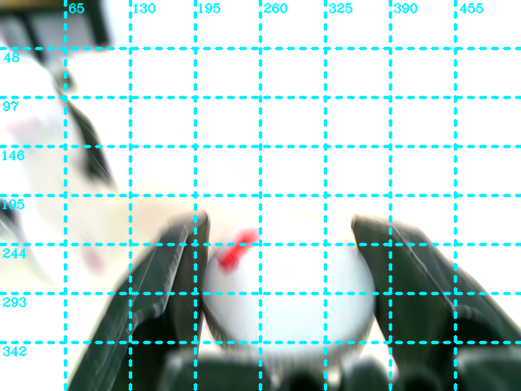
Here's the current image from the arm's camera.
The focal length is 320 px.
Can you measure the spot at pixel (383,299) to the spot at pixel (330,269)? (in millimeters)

14 mm

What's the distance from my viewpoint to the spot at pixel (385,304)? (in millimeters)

77 mm

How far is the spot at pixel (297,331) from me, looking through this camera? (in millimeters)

71 mm

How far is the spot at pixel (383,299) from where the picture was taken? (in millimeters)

78 mm

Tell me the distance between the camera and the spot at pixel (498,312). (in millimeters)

58 mm

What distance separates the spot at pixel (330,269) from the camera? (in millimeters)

83 mm

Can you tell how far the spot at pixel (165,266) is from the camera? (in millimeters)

66 mm

